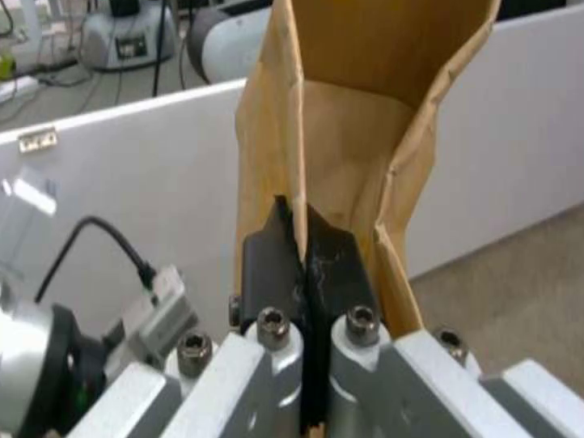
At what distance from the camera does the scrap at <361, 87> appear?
About 21.7 centimetres.
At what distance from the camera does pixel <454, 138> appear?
About 83.2 centimetres.
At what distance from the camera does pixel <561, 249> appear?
About 101.6 centimetres.
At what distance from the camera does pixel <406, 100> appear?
About 21.4 centimetres.
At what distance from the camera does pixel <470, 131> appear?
About 84.5 centimetres.
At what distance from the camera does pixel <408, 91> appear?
About 21.1 centimetres.
